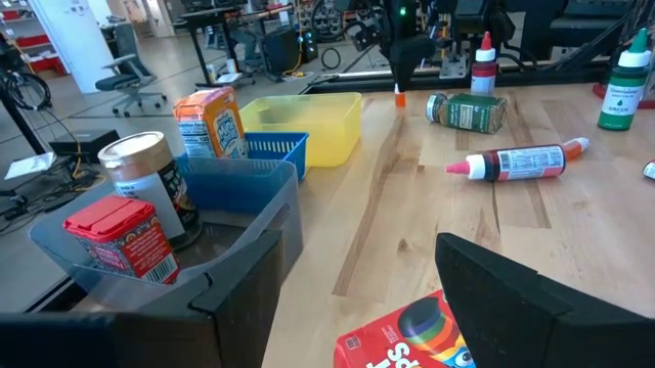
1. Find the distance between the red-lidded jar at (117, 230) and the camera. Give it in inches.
9.9
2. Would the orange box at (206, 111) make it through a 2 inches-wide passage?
nope
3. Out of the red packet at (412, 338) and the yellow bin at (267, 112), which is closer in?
red packet
